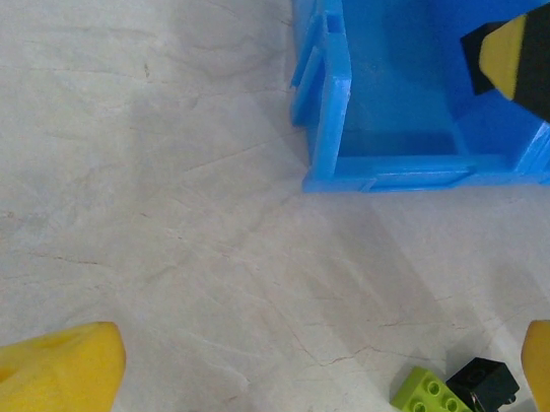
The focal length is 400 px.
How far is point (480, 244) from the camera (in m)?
0.315
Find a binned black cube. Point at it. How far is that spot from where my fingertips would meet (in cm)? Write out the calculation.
Where the fingertips would meet: pixel (322, 343), depth ≈ 9.3 cm
Binned black cube: pixel (485, 385), depth ≈ 25.2 cm
Forward = object depth - fingertip depth = 25.2 - 9.3 = 15.9 cm
Right of the fingertips ≈ 10.6 cm
Down from the fingertips ≈ 8.7 cm
Distance = √(forward² + right² + down²) = √(15.9² + 10.6² + 8.7²) = 21.0 cm
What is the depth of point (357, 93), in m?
0.321
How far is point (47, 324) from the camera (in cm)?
23.2
